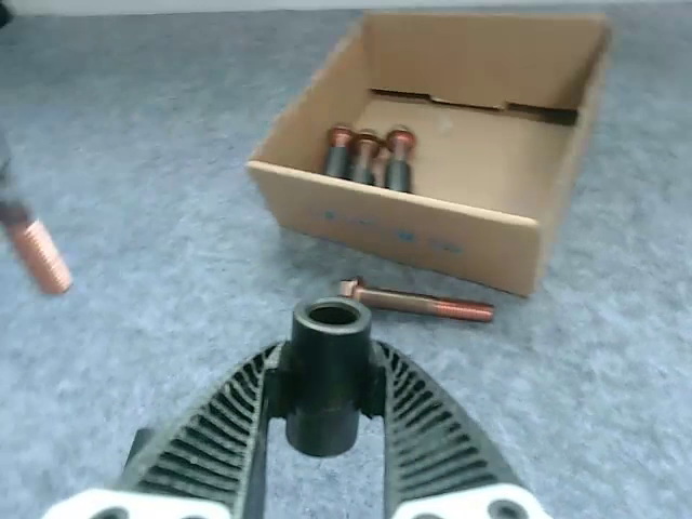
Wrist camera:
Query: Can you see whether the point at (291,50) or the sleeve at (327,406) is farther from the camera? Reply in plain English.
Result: The point at (291,50) lies farther out.
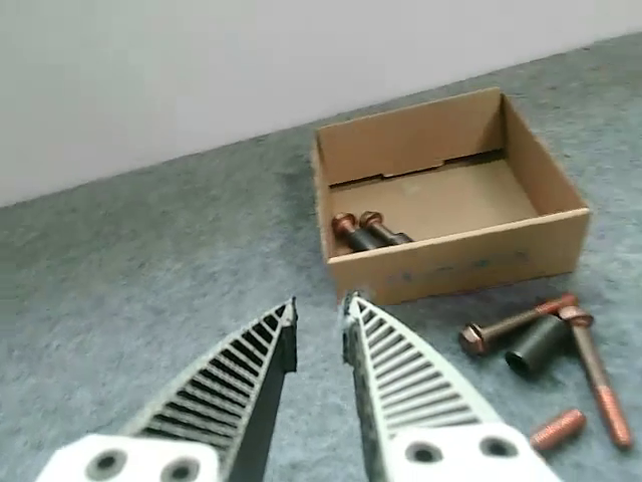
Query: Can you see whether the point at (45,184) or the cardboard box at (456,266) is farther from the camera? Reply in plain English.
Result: The point at (45,184) lies farther out.
